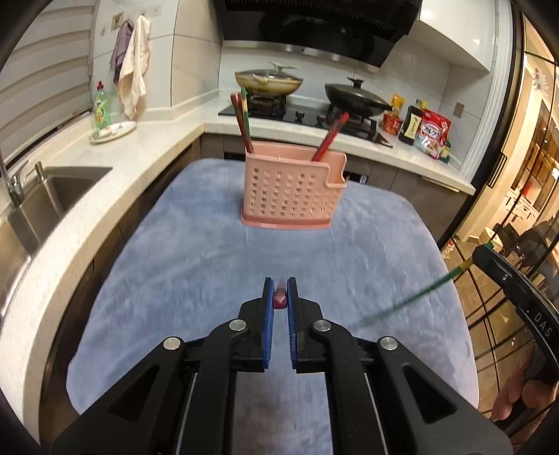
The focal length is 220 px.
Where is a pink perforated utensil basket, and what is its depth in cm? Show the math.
Location: (290, 191)
Opposite edges: (244, 183), (342, 190)
Size in the image = √((342 - 244)² + (190 - 183)²) = 98 px
Actual size ≈ 17.7 cm
Distance from the camera = focal length × actual size / size in the image = 220 × 17.7 / 98 = 39.7 cm
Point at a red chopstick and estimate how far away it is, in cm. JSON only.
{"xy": [342, 120], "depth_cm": 33.7}
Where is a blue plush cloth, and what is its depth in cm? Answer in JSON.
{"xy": [185, 274], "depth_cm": 30.8}
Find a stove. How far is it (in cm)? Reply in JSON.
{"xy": [270, 108], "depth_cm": 88.6}
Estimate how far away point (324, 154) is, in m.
0.387
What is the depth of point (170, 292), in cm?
28.0
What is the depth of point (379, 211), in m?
0.526
